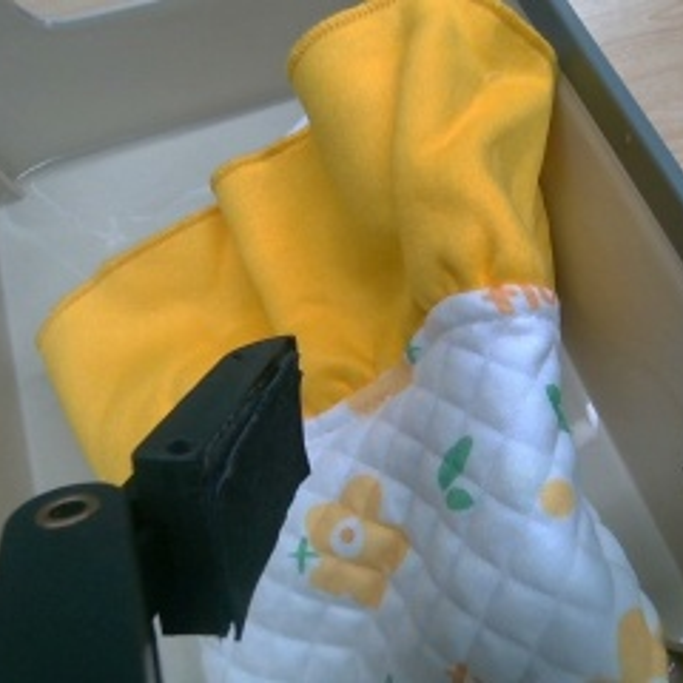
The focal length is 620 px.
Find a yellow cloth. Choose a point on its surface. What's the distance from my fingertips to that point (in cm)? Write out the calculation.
Where the fingertips would meet: pixel (488, 382), depth ≈ 11.4 cm
Yellow cloth: pixel (379, 217), depth ≈ 14.0 cm
Forward = object depth − fingertip depth = 14.0 − 11.4 = 2.6 cm
Right of the fingertips ≈ -2.2 cm
Down from the fingertips ≈ -3.6 cm
Straight-line distance = √(forward² + right² + down²) = √(2.6² + (-2.2)² + (-3.6)²) = 5.0 cm
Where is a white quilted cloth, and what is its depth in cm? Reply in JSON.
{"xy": [451, 576], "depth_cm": 12.0}
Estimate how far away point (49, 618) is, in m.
0.051
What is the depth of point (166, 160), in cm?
23.6
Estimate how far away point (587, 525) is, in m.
0.115
